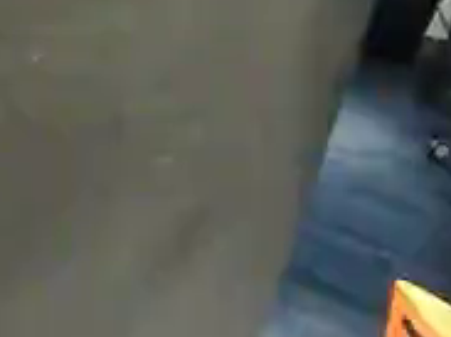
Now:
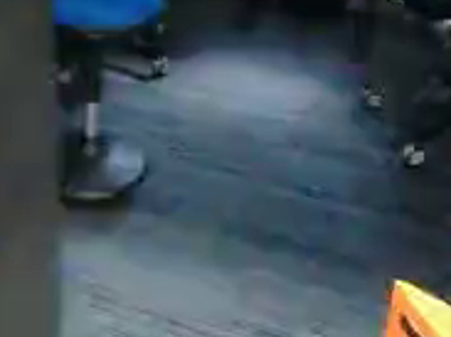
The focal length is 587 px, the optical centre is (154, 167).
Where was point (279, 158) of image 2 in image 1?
[337, 201]
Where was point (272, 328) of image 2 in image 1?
out of view
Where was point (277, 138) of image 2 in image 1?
[336, 180]
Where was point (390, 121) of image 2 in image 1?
out of view
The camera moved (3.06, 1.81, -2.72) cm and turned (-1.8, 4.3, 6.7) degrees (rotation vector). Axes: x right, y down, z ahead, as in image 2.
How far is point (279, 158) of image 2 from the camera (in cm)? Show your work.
In image 1: (337, 201)
Lens distortion: small
Without the rotation = (337, 201) rotated by (1.8, -4.3, -6.7) degrees = (291, 163)
Disparity in x = 291 - 279 = 12 px
Pixels from centre = 291 - 154 = 137 px
Depth = (focal length · move right - pixels from centre · move ahead) / disparity = (587 · 3.06 - 137 · (-2.72)) / 12 = (1796.22 - (-372.64)) / 12 = 2168.86 / 12 = 180.7 cm
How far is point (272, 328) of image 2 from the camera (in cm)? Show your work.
In image 1: out of view, so can't triangulate
Depth by eye ≈ 125.6 cm
